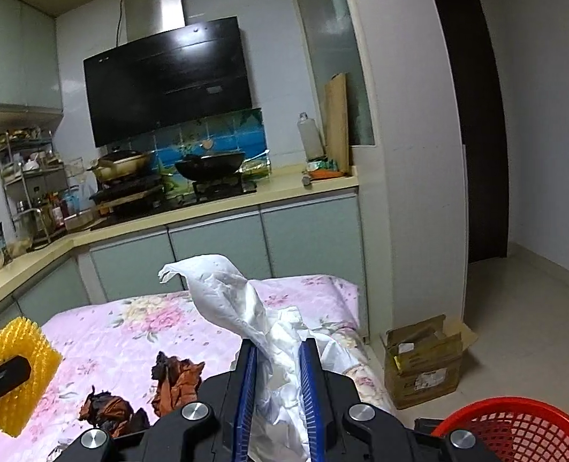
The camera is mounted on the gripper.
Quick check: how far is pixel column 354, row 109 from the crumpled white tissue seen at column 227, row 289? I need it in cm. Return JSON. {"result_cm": 114.2}
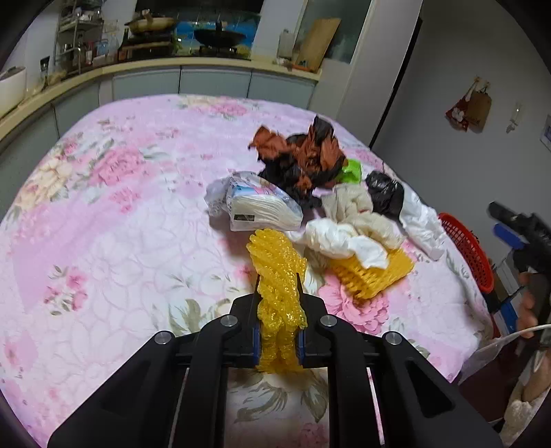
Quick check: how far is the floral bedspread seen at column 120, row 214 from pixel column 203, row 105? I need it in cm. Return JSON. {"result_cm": 32.3}
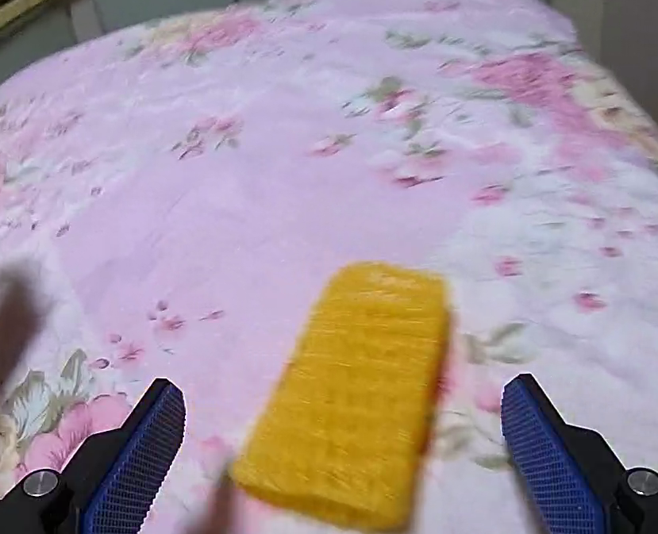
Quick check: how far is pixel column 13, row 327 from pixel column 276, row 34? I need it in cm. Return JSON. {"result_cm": 32.1}
